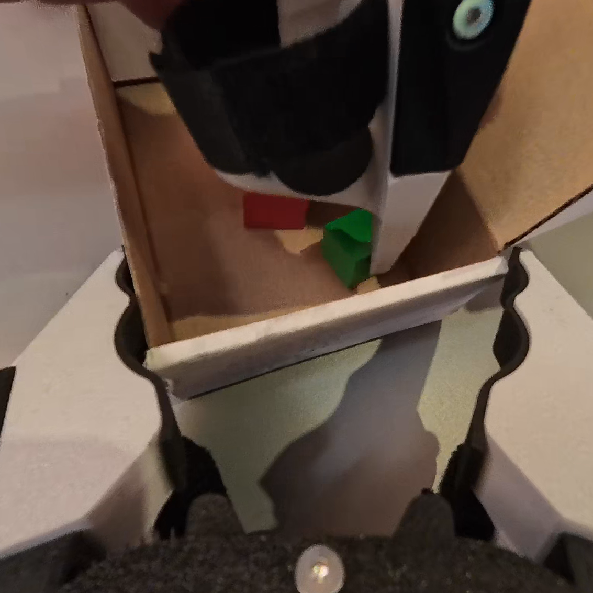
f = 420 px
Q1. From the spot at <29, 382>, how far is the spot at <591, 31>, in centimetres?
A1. 17.6

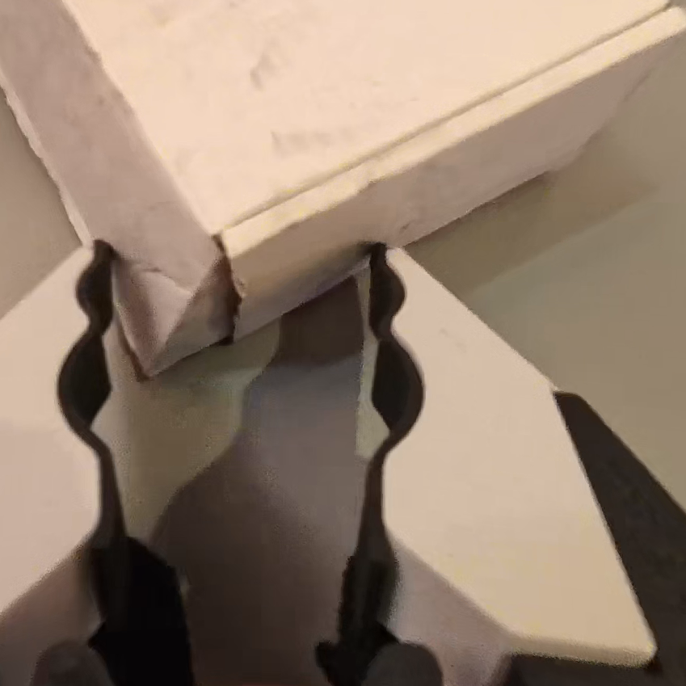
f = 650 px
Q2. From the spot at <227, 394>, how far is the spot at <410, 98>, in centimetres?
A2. 7.7

